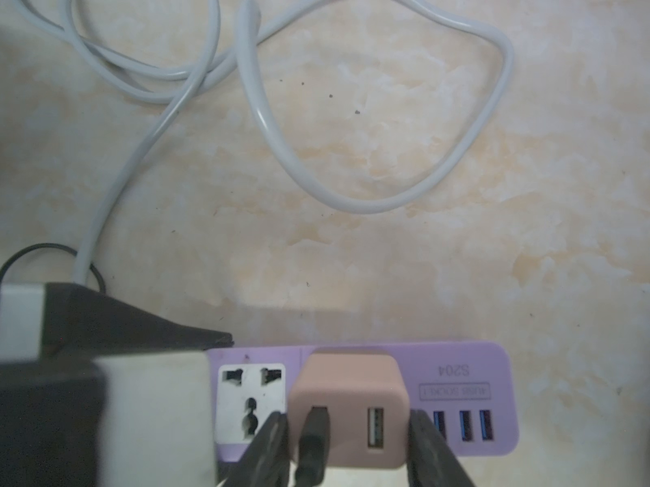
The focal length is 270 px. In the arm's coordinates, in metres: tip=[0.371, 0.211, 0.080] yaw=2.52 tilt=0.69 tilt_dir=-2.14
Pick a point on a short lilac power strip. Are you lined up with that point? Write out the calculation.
Short lilac power strip: pixel (458, 379)
Spot straight below the gripper: (349, 410)
Gap right in the image ≈ 0.047 m
Gap up in the image ≈ 0.005 m
Image right, in the arm's axes = (cos(yaw), sin(yaw)) = (cos(2.52), sin(2.52)) = (-0.813, 0.582)
Image up, in the arm's axes = (-sin(yaw), cos(yaw)) = (-0.582, -0.813)
Move = gap right × image right + gap up × image up = 0.047 × (-0.813, 0.582) + 0.005 × (-0.582, -0.813) = (-0.041, 0.023) m
Target = tip + move = (0.371, 0.211) + (-0.041, 0.023) = (0.330, 0.234) m
Length of the move = √((-0.041)² + 0.023²) = 0.047 m
Lined up (within 0.02 m)? 0.047 ≥ 0.02, so no
